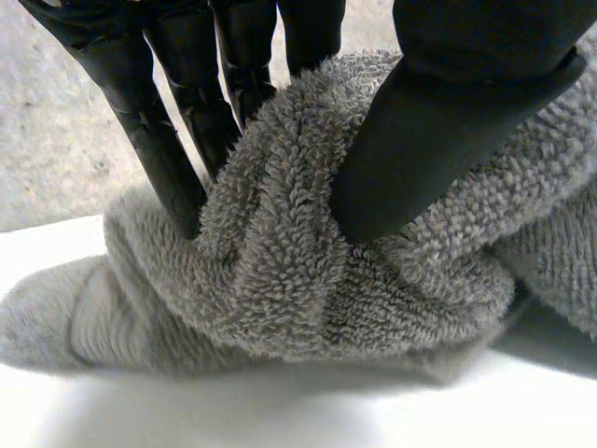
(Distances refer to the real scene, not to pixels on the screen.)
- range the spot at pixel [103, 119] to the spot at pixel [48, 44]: 4.5 inches.
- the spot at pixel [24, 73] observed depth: 19.3 inches.
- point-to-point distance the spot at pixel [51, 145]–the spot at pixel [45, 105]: 2.2 inches.
